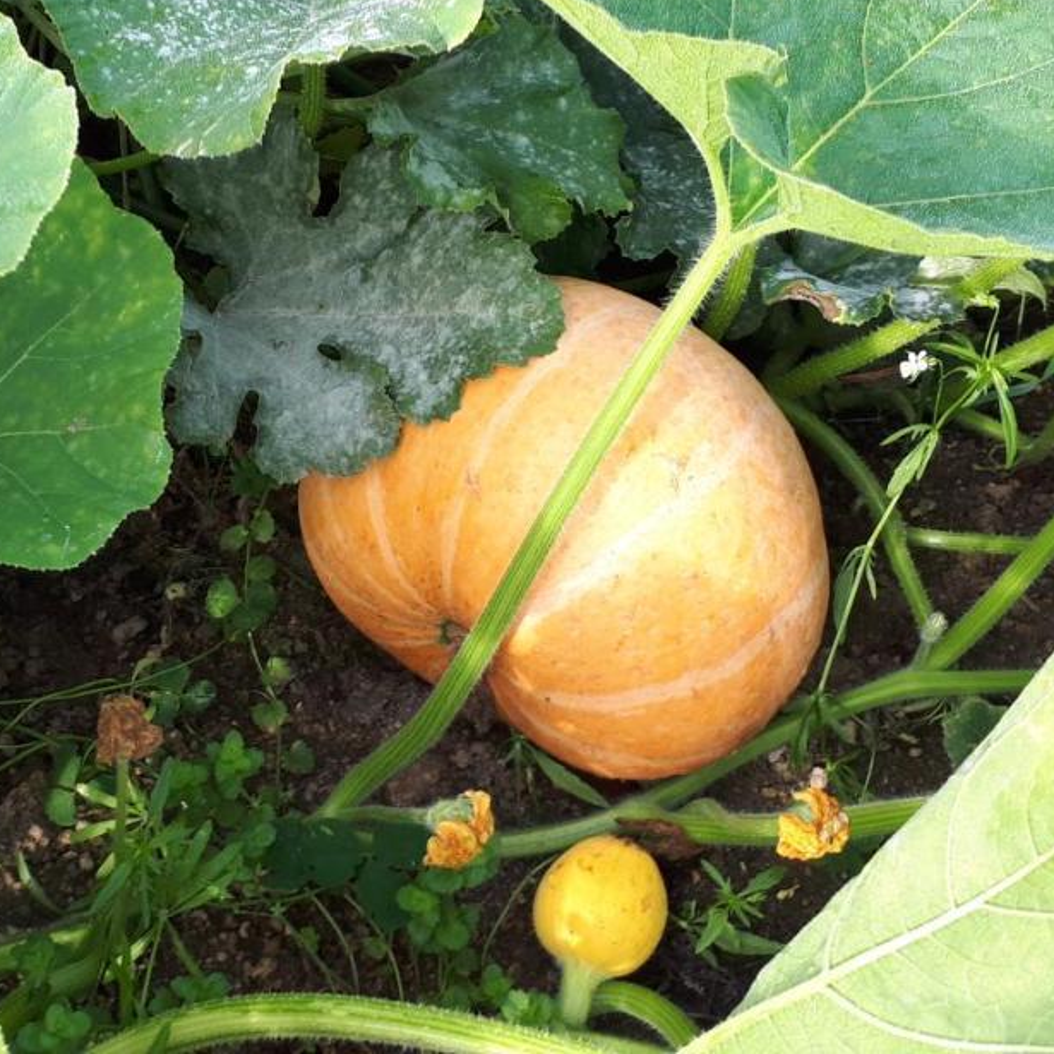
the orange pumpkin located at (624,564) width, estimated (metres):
0.24
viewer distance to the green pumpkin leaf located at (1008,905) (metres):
0.91
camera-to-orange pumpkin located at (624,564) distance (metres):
1.14
